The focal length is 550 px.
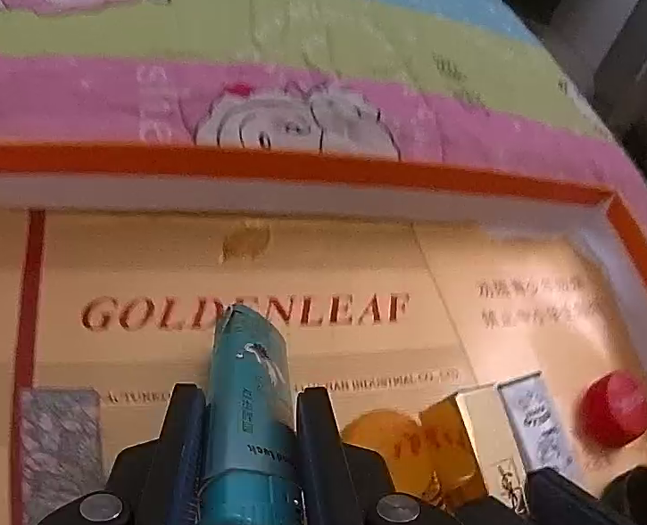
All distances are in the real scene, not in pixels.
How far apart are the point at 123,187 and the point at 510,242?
16.8 centimetres

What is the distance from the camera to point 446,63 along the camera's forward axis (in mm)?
350

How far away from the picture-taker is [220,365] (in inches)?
5.18

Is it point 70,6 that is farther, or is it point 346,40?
point 346,40

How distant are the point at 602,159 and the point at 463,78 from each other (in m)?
0.113

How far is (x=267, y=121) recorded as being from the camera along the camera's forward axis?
0.244 meters

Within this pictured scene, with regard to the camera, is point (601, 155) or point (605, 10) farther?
point (605, 10)

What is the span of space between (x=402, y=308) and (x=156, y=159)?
0.332ft

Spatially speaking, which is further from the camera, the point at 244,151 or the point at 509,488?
the point at 244,151

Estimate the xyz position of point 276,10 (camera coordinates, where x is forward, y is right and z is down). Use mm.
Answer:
(325, -27, -161)

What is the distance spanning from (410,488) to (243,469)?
6.2 cm

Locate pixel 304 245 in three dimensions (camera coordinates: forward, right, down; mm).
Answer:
(204, -7, -6)

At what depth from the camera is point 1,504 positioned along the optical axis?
0.115 meters

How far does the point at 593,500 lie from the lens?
13.0 centimetres

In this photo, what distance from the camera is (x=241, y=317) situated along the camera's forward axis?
0.488 ft

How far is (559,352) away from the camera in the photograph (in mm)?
213

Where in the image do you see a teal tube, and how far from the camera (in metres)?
(249, 434), 0.109 metres

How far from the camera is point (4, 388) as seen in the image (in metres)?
0.135
